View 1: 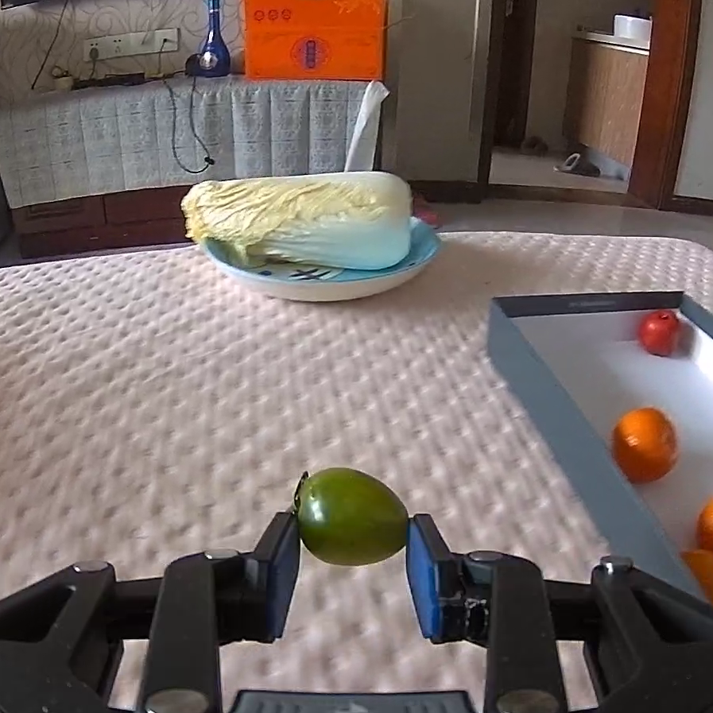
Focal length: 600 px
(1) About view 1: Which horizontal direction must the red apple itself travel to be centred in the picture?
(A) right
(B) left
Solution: (B)
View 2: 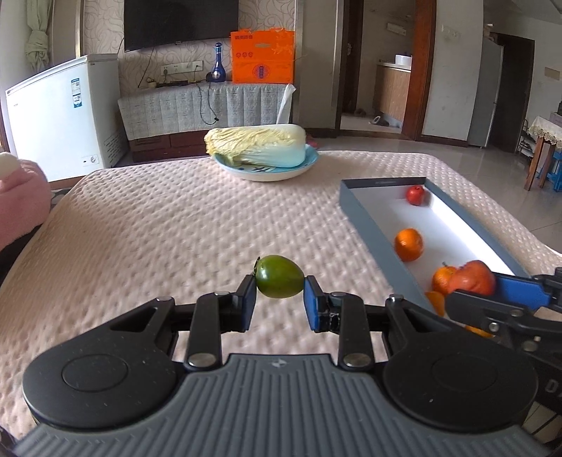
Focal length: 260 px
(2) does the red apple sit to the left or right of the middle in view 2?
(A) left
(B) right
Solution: (B)
